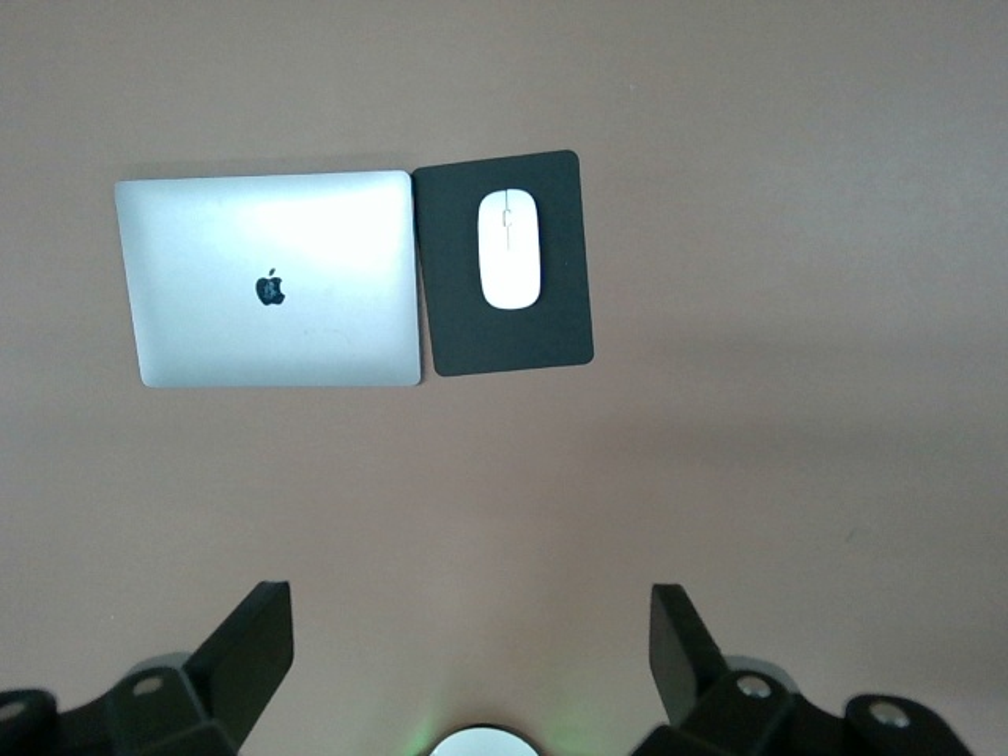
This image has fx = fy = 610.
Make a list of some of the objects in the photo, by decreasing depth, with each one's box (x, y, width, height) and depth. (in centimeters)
1. black mouse pad: [413, 151, 181, 225]; 62.3 cm
2. silver laptop: [115, 172, 306, 215]; 61.2 cm
3. white computer mouse: [477, 189, 65, 121]; 59.2 cm

